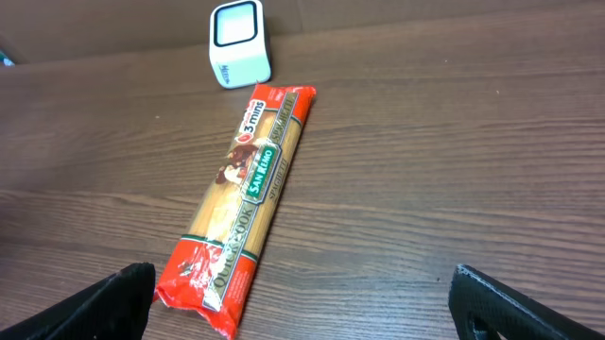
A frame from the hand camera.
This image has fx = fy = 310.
- Operator question: is the long packet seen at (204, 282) on the right of the gripper?
- no
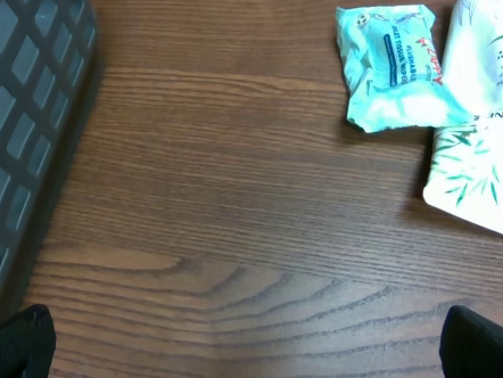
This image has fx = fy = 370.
- Operator question: is the long packet seen at (476, 188) on the right of the gripper?
- yes
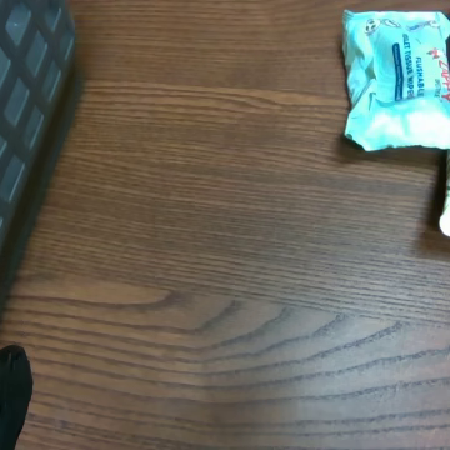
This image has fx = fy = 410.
- Operator question: is the teal packet on the right of the gripper?
- yes
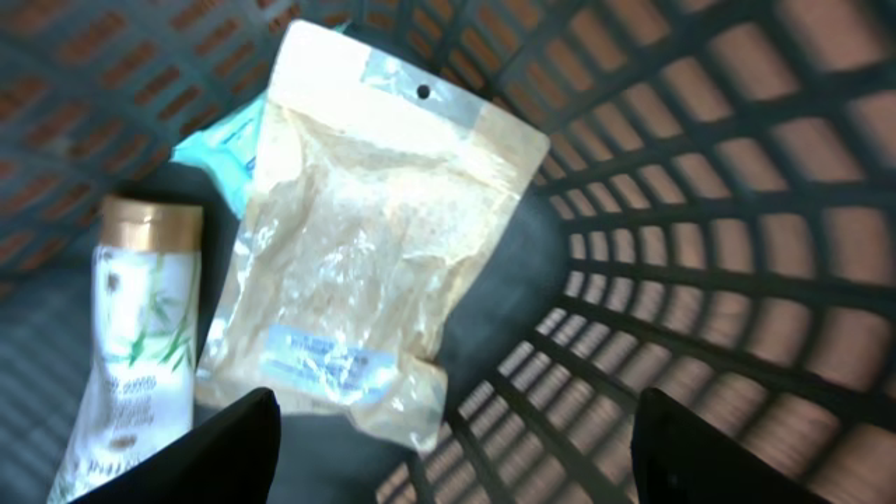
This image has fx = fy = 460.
- Operator question: is the long packet seen at (396, 163) on the right of the gripper?
- no
